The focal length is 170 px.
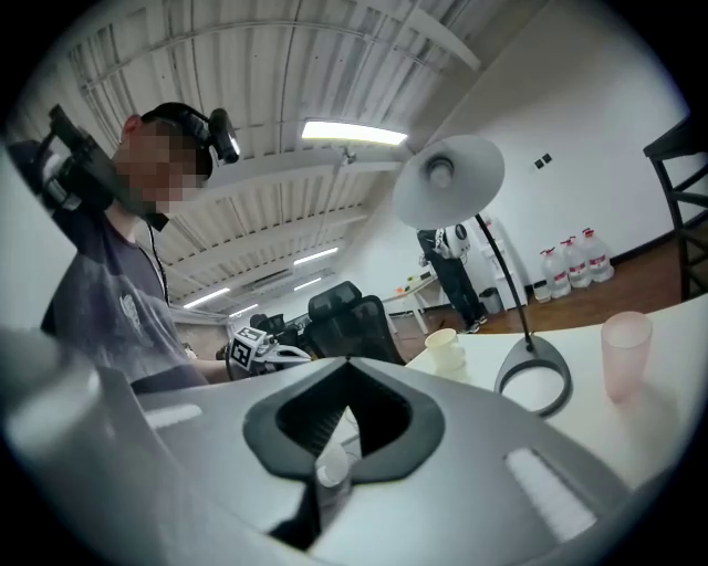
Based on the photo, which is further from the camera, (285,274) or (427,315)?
(285,274)

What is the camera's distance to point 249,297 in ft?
13.825

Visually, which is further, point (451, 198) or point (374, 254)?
point (374, 254)

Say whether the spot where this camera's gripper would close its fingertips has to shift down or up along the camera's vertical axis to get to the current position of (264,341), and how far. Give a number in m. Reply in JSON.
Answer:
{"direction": "down", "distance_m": 0.102}

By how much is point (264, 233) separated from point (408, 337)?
320.0cm

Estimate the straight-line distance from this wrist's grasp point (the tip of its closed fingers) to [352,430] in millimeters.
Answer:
369

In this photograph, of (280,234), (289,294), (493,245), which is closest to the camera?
(493,245)

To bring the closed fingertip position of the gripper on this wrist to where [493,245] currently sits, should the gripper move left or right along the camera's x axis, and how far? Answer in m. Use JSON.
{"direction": "right", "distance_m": 0.284}

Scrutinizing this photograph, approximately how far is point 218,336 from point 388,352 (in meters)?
5.011

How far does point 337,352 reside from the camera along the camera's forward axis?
934 mm

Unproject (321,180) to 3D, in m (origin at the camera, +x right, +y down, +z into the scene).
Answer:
(-0.490, -1.513, 2.374)

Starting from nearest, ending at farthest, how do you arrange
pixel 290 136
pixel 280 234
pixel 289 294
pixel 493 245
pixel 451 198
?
pixel 451 198 < pixel 493 245 < pixel 290 136 < pixel 280 234 < pixel 289 294

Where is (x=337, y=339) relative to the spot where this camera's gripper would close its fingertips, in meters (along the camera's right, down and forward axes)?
(-0.081, 0.323, 0.850)

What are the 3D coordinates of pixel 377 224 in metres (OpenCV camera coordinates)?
(0.575, -1.196, 3.689)

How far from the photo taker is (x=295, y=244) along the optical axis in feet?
13.464

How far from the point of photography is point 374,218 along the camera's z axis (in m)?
3.708

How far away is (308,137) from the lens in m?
1.124

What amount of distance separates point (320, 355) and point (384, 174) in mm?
3286

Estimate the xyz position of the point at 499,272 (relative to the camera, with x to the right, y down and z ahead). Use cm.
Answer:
(176.9, -5.6, 162.4)

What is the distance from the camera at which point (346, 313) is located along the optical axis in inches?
39.92

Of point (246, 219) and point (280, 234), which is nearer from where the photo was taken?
point (246, 219)

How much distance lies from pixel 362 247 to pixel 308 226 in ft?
5.691

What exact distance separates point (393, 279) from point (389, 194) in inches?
73.40

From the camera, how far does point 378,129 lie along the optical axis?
1.283m

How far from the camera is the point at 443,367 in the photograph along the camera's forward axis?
378 millimetres

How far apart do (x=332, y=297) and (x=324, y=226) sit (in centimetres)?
263.9

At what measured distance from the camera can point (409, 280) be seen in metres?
3.172
